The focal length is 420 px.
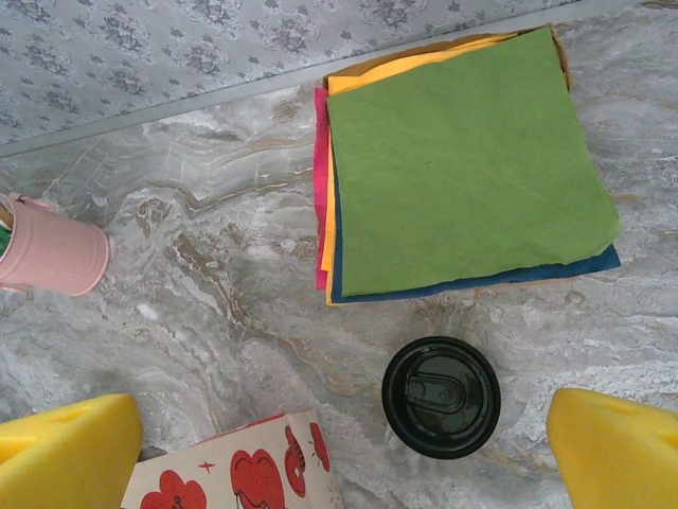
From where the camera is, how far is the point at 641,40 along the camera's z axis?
364 mm

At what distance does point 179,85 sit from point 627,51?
495mm

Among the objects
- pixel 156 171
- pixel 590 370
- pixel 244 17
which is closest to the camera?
pixel 590 370

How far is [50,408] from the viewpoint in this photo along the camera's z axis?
48.8 centimetres

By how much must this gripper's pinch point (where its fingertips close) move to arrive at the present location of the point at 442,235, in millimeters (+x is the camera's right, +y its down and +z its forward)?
(77, -50, 225)

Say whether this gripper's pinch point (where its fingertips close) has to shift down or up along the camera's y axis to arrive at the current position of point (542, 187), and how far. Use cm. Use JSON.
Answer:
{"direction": "up", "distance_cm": 8.6}

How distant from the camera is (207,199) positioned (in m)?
0.482

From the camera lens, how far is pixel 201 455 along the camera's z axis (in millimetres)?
216

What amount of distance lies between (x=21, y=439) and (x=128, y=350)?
1.459 ft

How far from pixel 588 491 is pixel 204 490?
183mm

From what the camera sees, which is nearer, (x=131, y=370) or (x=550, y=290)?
(x=550, y=290)

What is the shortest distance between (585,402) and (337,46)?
47.3 centimetres

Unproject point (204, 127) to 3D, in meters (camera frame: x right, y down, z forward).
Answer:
(-0.168, -0.158, 0.511)

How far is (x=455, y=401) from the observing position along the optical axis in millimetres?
327

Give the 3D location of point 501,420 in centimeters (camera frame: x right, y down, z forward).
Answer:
(12.9, 13.3, 33.0)

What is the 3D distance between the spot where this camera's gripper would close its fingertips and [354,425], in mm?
297

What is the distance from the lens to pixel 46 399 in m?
0.491

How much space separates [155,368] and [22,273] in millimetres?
168

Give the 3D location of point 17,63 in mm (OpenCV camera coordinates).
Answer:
(-388, -230, 493)

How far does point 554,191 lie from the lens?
0.300m

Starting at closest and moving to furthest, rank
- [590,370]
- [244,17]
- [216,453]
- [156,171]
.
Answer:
1. [216,453]
2. [590,370]
3. [244,17]
4. [156,171]

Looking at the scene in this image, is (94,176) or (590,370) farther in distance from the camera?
(94,176)

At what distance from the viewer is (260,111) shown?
1.600 feet

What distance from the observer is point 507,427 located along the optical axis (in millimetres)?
327

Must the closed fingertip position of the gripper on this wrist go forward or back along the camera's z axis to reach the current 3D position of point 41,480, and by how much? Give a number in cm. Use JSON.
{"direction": "back", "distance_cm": 2.8}

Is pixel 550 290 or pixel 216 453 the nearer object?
pixel 216 453

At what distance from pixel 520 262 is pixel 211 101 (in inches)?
16.62
